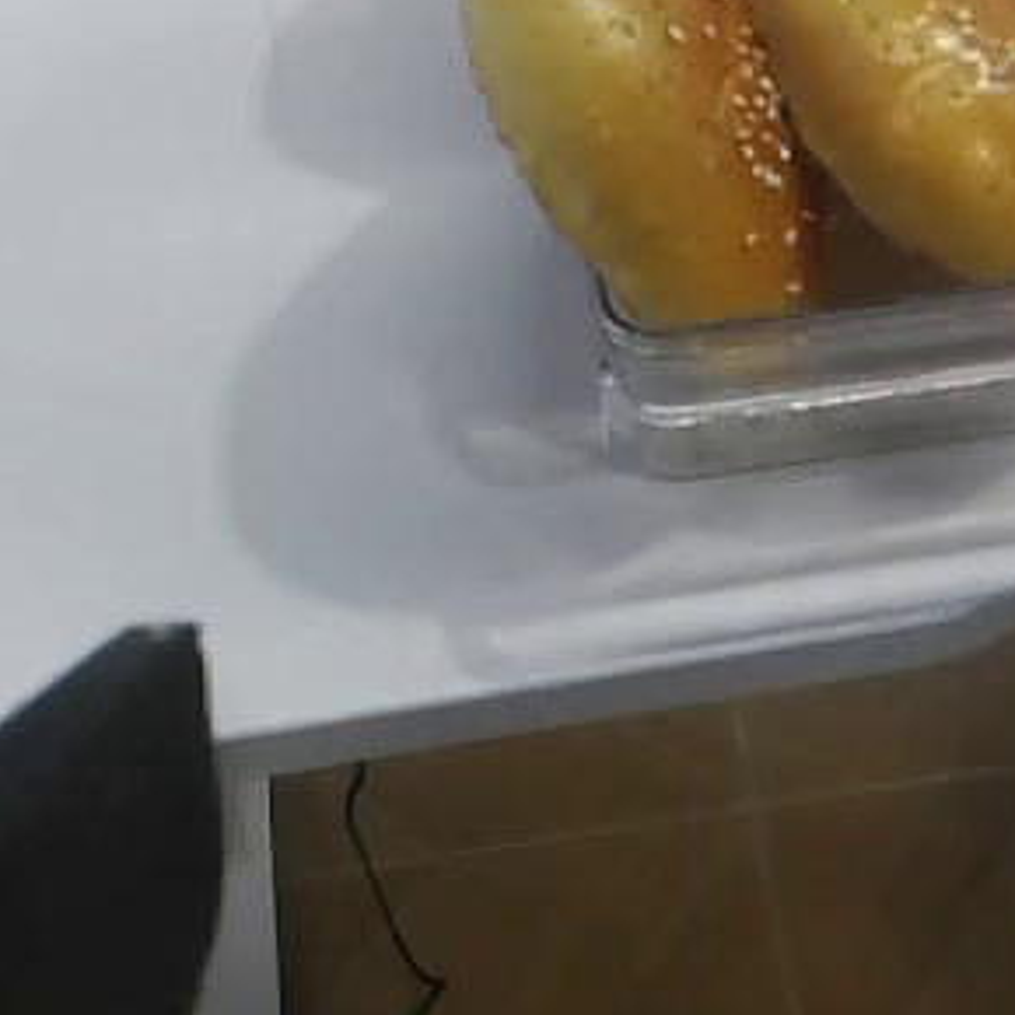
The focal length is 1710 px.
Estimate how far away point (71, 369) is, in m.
0.322
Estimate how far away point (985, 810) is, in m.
1.058
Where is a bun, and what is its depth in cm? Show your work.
Location: (617, 57)
Endpoints: (503, 134), (756, 52)
Apparent size = sqrt((756 - 503)**2 + (134 - 52)**2) = 266 px
Actual size ~ 4.1 cm
Distance from the camera = focal length * actual size / apparent size = 1710 * 4.1 / 266 = 26.4 cm
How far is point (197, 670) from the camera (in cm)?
11.9
